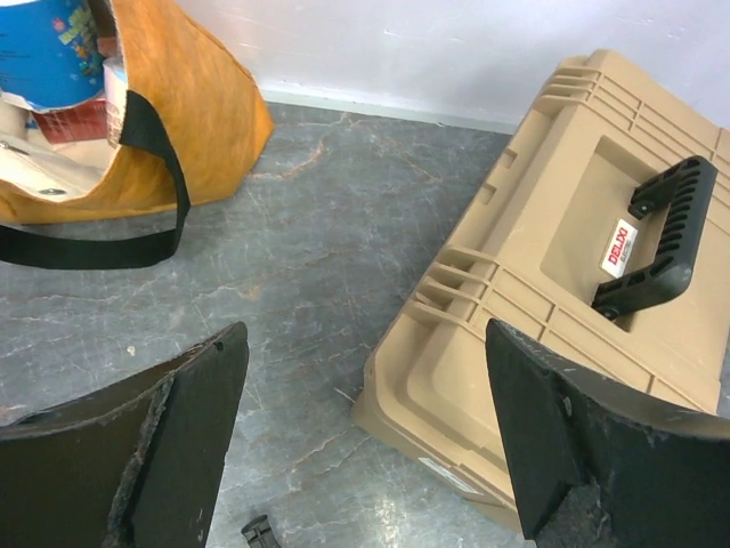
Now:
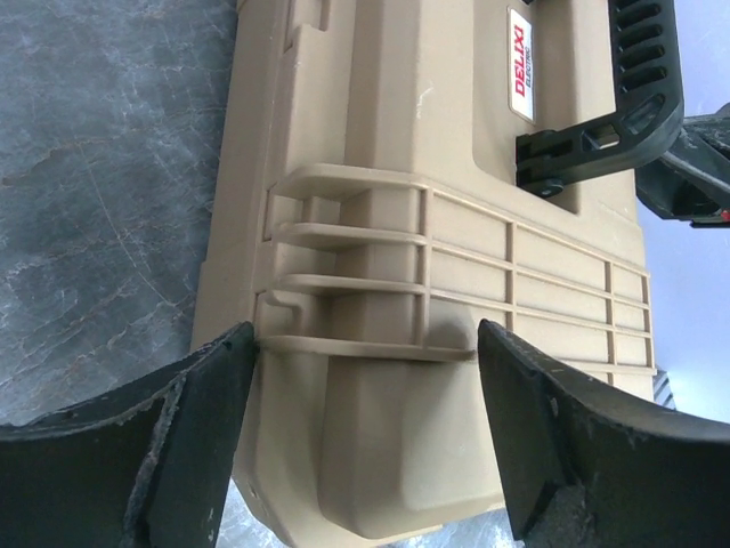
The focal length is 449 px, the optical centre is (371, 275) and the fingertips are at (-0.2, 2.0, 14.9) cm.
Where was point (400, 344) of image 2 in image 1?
[459, 318]
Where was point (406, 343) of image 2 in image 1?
[463, 319]
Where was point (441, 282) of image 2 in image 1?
[493, 306]
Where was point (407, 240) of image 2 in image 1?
[480, 280]
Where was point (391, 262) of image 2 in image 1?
[470, 287]
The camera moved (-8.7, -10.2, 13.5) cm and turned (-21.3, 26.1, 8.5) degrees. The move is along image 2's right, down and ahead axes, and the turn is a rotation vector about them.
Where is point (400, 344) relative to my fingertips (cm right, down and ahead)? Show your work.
Match in image 1: (459, 318)
Lens distortion: small
With the camera's turn undone = (459, 318) rotated by (21.3, -26.1, -8.5) degrees = (241, 146)
Parallax in y = 146 - 344 = -198 px
Pixels from centre = 146 - 275 = -129 px
Depth = (focal length * move down - pixels from centre * move ahead) / parallax = (449 * (-10.2) - (-129) * 13.5) / (-198) = (-4579.8 - (-1741.5)) / (-198) = -2838.3 / (-198) = 14.3 cm
Right of the camera = (x - centre x) * depth / focal length = (400 - 371) * 14.3 / 449 = 0.9 cm
Down from the camera = (y - centre y) * depth / focal length = (344 - 275) * 14.3 / 449 = 2.2 cm
From the fingertips = (right, down, depth) - fingertips = (0.9, 2.2, 14.3) - (-0.2, 2.0, 14.9) = (1.1, 0.2, -0.6) cm
Between the fingers? yes
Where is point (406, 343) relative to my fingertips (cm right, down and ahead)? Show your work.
Match in image 1: (463, 319)
Lens distortion: small
With the camera's turn undone = (463, 319) rotated by (21.3, -26.1, -8.5) degrees = (245, 147)
Parallax in y = 147 - 343 = -196 px
Pixels from centre = 147 - 275 = -128 px
Depth = (focal length * move down - pixels from centre * move ahead) / parallax = (449 * (-10.2) - (-128) * 13.5) / (-196) = (-4579.8 - (-1728)) / (-196) = -2851.8 / (-196) = 14.6 cm
Right of the camera = (x - centre x) * depth / focal length = (406 - 371) * 14.6 / 449 = 1.1 cm
Down from the camera = (y - centre y) * depth / focal length = (343 - 275) * 14.6 / 449 = 2.2 cm
From the fingertips = (right, down, depth) - fingertips = (1.1, 2.2, 14.6) - (-0.2, 2.0, 14.9) = (1.3, 0.2, -0.3) cm
Between the fingers? yes
